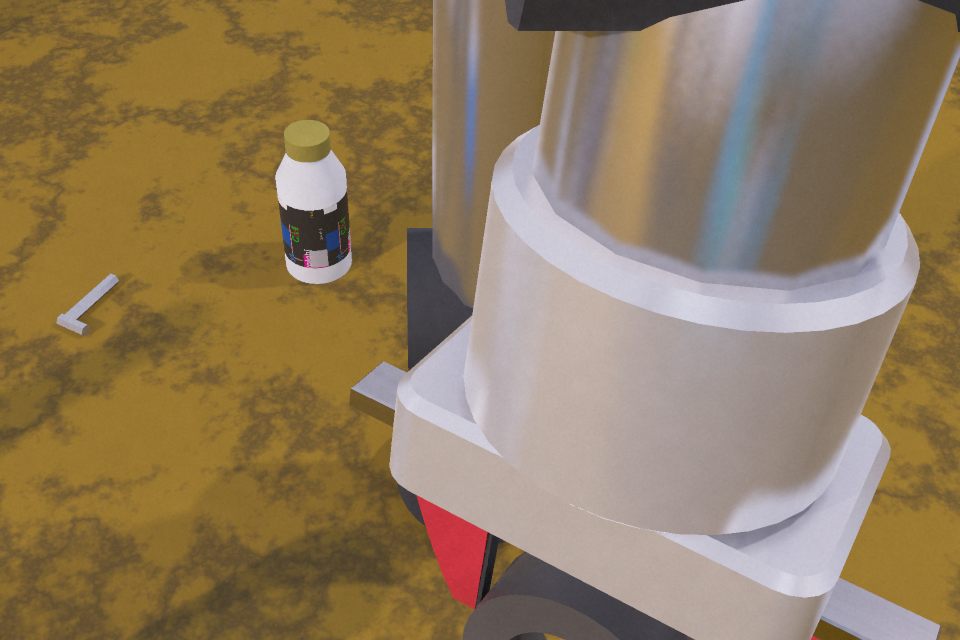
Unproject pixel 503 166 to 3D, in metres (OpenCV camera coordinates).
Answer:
(0.004, -0.026, 0.190)

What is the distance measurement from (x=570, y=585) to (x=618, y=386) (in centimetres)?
8.9

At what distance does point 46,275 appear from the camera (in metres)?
0.793

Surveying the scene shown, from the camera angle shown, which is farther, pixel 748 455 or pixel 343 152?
pixel 343 152

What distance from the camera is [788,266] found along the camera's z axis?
6.42 inches

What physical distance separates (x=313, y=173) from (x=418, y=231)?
0.197 meters

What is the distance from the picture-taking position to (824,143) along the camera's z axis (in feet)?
0.497

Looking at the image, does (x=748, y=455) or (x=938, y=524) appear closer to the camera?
(x=748, y=455)

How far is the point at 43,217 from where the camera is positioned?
2.749 ft

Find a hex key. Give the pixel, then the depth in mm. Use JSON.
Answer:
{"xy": [85, 306], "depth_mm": 764}

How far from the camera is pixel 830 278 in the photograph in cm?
16.9

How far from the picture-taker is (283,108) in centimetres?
94.8

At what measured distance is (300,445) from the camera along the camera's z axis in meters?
0.692

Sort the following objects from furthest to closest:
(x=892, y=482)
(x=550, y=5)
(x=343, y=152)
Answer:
(x=343, y=152) > (x=892, y=482) > (x=550, y=5)

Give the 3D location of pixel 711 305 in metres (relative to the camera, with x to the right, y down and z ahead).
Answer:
(0.034, -0.002, 0.161)

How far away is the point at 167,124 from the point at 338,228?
24.7 cm

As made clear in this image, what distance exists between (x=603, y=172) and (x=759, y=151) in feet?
0.078

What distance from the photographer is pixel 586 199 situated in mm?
169
